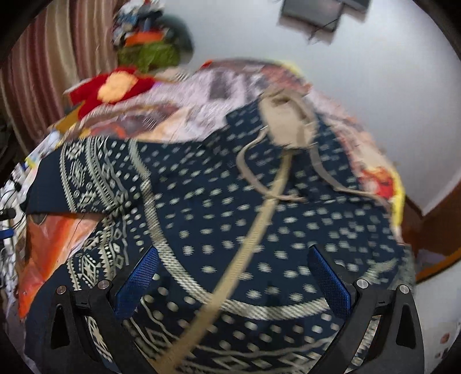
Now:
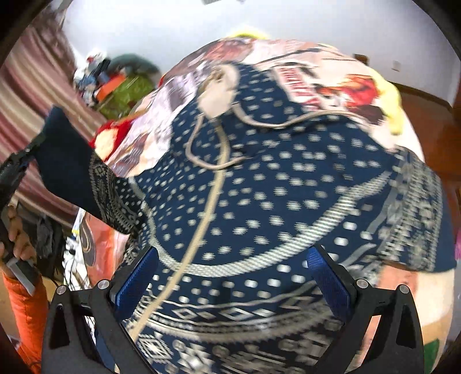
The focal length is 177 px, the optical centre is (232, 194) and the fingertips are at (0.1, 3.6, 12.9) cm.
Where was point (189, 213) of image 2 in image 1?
[224, 231]
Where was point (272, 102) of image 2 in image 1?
[338, 164]
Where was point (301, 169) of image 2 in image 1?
[347, 234]
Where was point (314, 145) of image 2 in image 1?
[358, 217]
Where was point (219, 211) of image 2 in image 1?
[267, 245]
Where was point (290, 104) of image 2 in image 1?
[352, 175]
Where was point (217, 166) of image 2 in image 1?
[273, 194]
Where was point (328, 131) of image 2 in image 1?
[370, 212]
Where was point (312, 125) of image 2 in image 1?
[363, 201]
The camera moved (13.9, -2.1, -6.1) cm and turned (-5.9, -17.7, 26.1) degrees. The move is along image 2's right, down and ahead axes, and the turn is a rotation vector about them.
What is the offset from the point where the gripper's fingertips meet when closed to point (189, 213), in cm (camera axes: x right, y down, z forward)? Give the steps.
In image 1: (224, 231)
Lens distortion: small
Corrected for the turn = (224, 231) rotated by (5.9, 17.7, -26.1) degrees = (291, 201)
Parallax in x = 291 - 189 = 102 px
Pixels from centre = 291 - 232 = 59 px
Depth = (focal length × move right - pixels from centre × move ahead) / parallax = (177 × 13.9 - 59 × (-6.1)) / 102 = (2460.3 - (-359.9)) / 102 = 2820.2 / 102 = 27.6 cm
Right of the camera ≈ -6.9 cm
Down from the camera ≈ 3.1 cm
From the fingertips = (right, down, depth) - fingertips = (-6.9, 3.1, 27.6) - (0.1, 3.6, 12.9) = (-7.0, -0.5, 14.7) cm
Would closing now pinch that exact spot? no
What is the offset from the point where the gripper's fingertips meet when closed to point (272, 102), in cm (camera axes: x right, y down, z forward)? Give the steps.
In image 1: (338, 164)
Lens distortion: too large to triangulate
Depth ≈ 24.9 cm
Right of the camera ≈ 6.5 cm
Down from the camera ≈ -14.5 cm
From the fingertips = (right, down, depth) - fingertips = (6.5, -14.5, 24.9) - (0.1, 3.6, 12.9) = (6.4, -18.1, 12.0) cm
Would closing now pinch that exact spot? no
